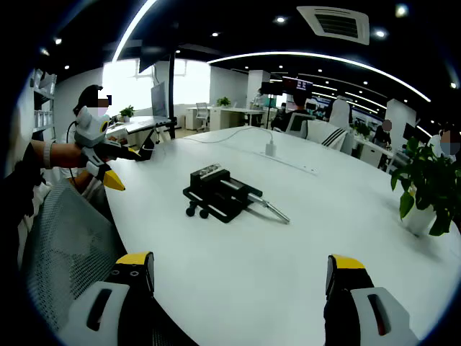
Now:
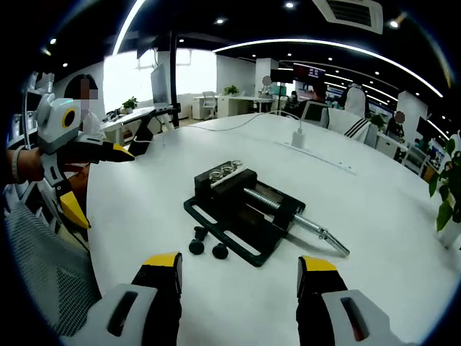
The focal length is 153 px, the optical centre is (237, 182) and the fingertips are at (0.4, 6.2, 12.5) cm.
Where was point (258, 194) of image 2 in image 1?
[229, 183]
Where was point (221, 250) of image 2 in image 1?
[205, 213]
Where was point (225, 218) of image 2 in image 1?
[207, 197]
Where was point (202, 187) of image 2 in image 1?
[195, 180]
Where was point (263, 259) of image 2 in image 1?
[229, 219]
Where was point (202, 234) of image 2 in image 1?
[194, 205]
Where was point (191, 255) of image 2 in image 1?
[186, 217]
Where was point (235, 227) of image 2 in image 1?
[213, 202]
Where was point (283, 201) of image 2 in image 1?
[243, 187]
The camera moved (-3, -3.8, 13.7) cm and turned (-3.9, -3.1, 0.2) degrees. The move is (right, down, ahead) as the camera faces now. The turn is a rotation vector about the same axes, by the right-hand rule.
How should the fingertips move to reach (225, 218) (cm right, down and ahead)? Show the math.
In image 1: (207, 197)
Lens distortion: small
With the camera's turn undone = (207, 197) rotated by (3.9, 3.1, -0.2) degrees = (216, 187)
Disparity in y = 187 − 218 = -31 px
Pixels from centre = 187 − 182 = 5 px
Depth = (focal length × move down − pixels from centre × move ahead) / disparity = (153 × (-3.8) − 5 × 13.7) / (-31) = (-581.4 − 68.5) / (-31) = -649.9 / (-31) = 21.0 cm
Right of the camera ≈ -1.7 cm
Down from the camera ≈ 5.1 cm
From the fingertips = (right, down, depth) − fingertips = (-1.7, 5.1, 21.0) − (0.4, 6.2, 12.5) = (-2.1, -1.1, 8.5) cm
Between the fingers? no
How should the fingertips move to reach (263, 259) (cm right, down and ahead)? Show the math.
In image 1: (229, 219)
Lens distortion: too large to triangulate
Depth by eye ≈ 15.8 cm
Right of the camera ≈ 3.0 cm
Down from the camera ≈ 8.8 cm
From the fingertips = (right, down, depth) − fingertips = (3.0, 8.8, 15.8) − (0.4, 6.2, 12.5) = (2.6, 2.6, 3.3) cm
Between the fingers? no
